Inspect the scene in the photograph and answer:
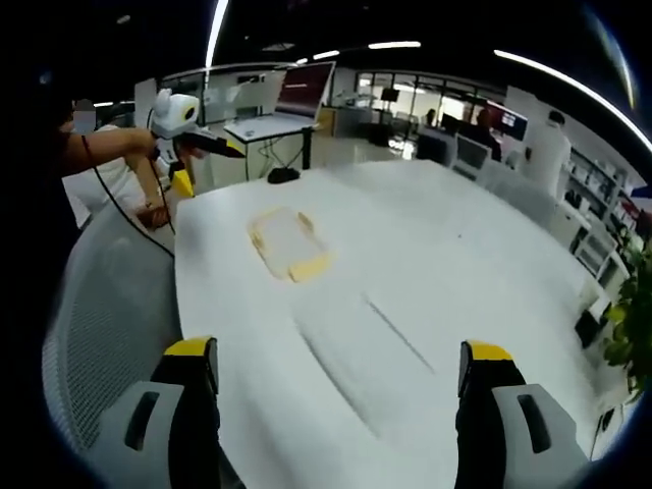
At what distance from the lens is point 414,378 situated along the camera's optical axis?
0.217m

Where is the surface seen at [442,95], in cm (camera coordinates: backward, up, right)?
(-403.3, 395.6, 277.6)

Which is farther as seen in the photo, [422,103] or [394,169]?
[422,103]

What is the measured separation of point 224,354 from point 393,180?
0.692 meters

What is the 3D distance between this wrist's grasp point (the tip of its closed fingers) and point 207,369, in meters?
0.088

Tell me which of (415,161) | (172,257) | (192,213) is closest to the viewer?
(172,257)

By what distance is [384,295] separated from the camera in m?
0.317

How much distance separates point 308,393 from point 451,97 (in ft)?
20.612

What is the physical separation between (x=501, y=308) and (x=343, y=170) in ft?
2.102

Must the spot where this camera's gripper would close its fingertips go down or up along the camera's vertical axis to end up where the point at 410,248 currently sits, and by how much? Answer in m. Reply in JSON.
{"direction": "up", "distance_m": 0.055}

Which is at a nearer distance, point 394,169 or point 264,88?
point 394,169

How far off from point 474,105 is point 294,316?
6.171m

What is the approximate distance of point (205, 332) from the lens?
23.6cm

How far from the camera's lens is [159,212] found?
21.68 inches

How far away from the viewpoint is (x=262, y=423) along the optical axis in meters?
0.163

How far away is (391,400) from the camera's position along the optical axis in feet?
0.642

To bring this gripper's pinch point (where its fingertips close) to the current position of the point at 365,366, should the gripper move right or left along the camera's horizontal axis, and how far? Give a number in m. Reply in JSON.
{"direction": "right", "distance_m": 0.025}

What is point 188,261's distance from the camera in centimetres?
33.0

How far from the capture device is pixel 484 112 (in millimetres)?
1562

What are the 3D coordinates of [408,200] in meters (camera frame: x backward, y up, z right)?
(-0.587, 0.137, 0.209)

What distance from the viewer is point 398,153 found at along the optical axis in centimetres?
415.1

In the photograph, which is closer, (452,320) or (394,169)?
(452,320)

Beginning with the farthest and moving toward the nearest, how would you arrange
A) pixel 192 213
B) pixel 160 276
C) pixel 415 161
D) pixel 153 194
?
1. pixel 415 161
2. pixel 153 194
3. pixel 192 213
4. pixel 160 276

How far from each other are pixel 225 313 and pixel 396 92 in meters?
5.261

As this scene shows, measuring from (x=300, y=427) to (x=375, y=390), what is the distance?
95 millimetres

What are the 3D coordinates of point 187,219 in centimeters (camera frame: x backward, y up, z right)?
(-43.0, 6.8, -35.6)

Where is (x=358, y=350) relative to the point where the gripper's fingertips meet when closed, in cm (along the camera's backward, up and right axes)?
(-11.9, -7.3, 1.7)
